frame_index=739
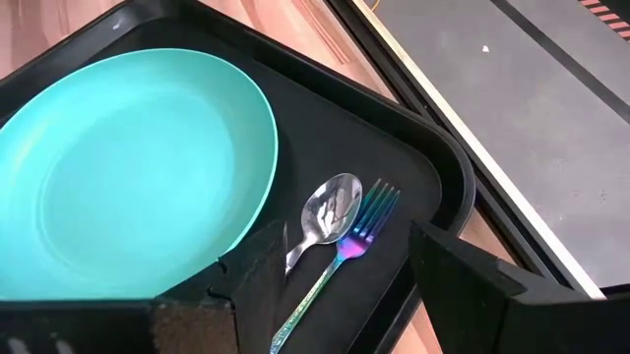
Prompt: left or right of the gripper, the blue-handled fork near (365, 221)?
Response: right

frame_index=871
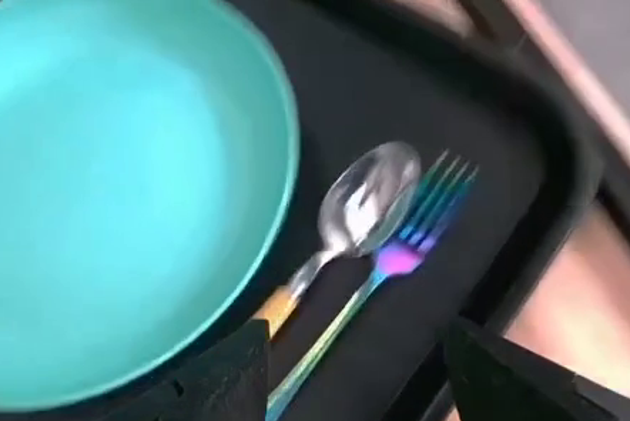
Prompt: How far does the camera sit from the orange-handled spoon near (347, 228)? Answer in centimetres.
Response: 24.9 centimetres

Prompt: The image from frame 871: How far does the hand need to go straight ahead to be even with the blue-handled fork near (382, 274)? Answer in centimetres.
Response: 13.0 centimetres

